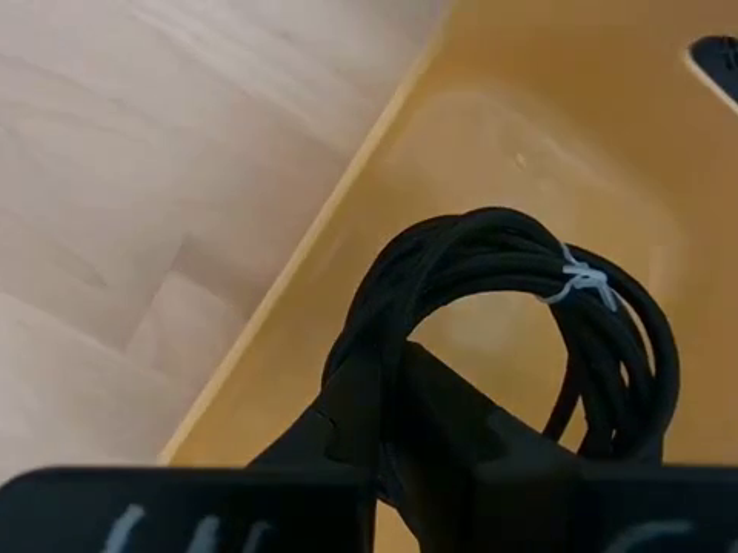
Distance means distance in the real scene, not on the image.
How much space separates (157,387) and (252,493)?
140 mm

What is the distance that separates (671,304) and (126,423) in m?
0.182

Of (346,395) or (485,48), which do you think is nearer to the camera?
(346,395)

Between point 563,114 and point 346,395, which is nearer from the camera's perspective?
point 346,395

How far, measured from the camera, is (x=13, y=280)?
142mm

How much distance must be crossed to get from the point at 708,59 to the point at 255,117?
110 mm

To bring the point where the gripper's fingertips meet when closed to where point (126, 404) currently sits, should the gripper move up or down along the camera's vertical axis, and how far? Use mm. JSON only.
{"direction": "down", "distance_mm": 24}

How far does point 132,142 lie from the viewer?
0.139m

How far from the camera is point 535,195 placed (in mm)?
160

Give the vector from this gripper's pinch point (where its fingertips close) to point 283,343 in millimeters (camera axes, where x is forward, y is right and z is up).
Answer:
(49, -30, -3)

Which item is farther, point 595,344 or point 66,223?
point 66,223

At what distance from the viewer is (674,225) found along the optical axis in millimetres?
159

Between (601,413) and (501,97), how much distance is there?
0.092 m

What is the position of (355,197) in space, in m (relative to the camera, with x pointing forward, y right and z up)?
(0.152, -0.004, 0.024)

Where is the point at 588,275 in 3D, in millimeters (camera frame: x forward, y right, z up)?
(107, 46, 0)

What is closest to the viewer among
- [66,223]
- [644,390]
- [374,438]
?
[374,438]

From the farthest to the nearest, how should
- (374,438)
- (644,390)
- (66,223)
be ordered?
(66,223) → (644,390) → (374,438)

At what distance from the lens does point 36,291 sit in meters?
0.144

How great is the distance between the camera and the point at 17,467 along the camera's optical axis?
157mm

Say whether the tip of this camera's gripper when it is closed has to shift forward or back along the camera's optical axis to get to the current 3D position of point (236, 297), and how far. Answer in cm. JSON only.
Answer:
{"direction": "forward", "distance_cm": 4.5}

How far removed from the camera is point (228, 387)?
0.524 ft

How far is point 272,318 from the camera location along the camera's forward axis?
15.5 centimetres

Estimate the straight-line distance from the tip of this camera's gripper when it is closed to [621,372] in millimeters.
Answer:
54

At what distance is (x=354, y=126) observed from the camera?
148 mm

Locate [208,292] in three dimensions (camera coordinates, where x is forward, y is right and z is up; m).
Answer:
(0.153, -0.051, -0.005)

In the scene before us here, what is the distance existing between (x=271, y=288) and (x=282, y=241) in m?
0.015

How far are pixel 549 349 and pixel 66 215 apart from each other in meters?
0.159
